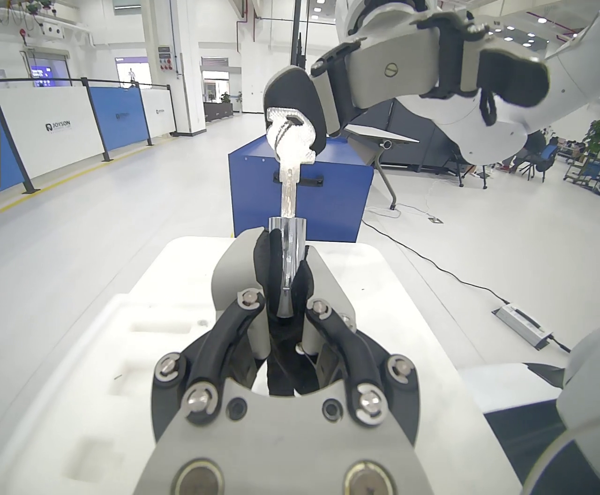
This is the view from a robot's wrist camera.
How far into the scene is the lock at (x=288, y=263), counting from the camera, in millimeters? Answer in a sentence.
The lock at (x=288, y=263) lies at roughly 113 millimeters from the camera.
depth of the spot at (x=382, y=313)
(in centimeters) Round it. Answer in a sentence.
The spot at (x=382, y=313) appears at a camera distance of 45 centimeters.
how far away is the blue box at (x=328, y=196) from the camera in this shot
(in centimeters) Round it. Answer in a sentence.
Measured from the camera, the blue box at (x=328, y=196) is 64 centimeters away.
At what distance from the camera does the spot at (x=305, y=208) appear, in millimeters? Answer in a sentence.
The range from the camera to the spot at (x=305, y=208) is 667 millimeters.
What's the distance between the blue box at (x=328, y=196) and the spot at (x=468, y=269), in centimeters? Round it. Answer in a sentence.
The straight-line distance between the blue box at (x=328, y=196) and the spot at (x=468, y=269) is 164 centimeters.
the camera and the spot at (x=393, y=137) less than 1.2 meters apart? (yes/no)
no
